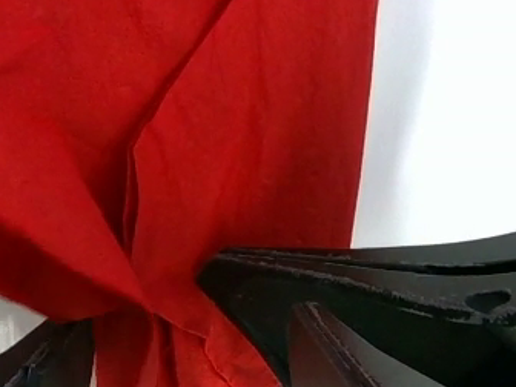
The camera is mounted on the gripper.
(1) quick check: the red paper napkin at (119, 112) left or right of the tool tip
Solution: left
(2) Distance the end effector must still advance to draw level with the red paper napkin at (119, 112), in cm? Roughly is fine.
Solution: 4 cm
